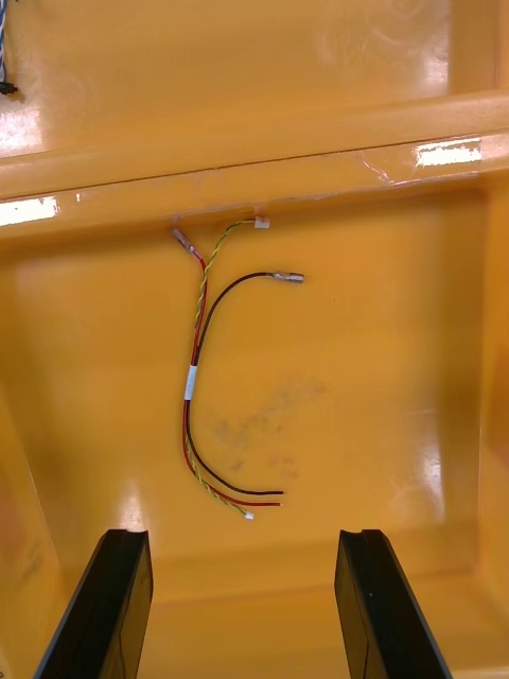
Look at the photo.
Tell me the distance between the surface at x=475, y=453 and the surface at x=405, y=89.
230mm
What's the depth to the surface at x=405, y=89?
221mm
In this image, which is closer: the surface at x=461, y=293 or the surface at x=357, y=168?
The surface at x=357, y=168
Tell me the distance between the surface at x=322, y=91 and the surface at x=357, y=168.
80mm
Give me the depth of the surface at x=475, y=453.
282mm
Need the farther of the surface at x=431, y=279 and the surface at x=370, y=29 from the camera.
The surface at x=431, y=279
